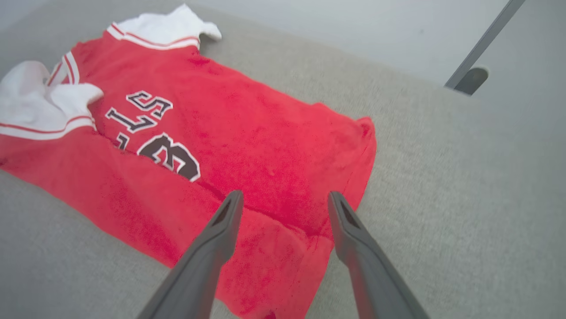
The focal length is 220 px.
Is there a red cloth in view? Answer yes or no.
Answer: Yes
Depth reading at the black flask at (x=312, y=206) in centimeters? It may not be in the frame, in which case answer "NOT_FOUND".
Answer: NOT_FOUND
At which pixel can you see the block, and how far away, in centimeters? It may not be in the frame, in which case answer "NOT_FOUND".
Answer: NOT_FOUND
